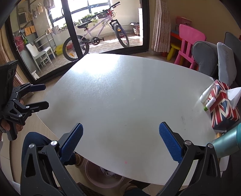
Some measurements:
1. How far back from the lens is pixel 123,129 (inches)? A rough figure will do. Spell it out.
ten inches
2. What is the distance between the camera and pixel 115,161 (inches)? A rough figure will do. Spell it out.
eight inches
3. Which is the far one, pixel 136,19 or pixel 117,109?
pixel 136,19
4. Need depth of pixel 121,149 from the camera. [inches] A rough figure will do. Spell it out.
nine inches
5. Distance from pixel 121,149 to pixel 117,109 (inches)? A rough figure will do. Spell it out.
five inches
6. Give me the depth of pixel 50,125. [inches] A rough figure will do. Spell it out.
eleven inches
